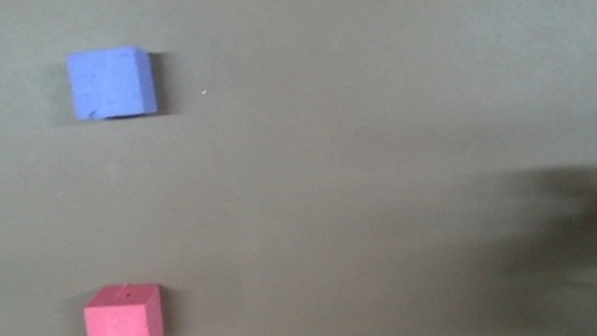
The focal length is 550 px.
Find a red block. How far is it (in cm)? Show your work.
Location: (125, 325)
Endpoints: (87, 325), (161, 322)
Size in pixels = √((161 − 87)² + (325 − 322)²) = 74 px
Real size ≈ 7.4 cm
Distance from the camera = focal length × real size ÷ size in pixels = 550 × 7.4 ÷ 74 = 55.0 cm
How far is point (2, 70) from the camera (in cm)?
54.1
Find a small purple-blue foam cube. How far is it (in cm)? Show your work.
Location: (112, 78)
Endpoints: (73, 88), (152, 78)
Size in pixels = √((152 − 73)² + (88 − 78)²) = 80 px
Real size ≈ 7.1 cm
Distance from the camera = focal length × real size ÷ size in pixels = 550 × 7.1 ÷ 80 = 48.8 cm
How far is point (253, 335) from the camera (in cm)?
59.8
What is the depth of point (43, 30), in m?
0.535
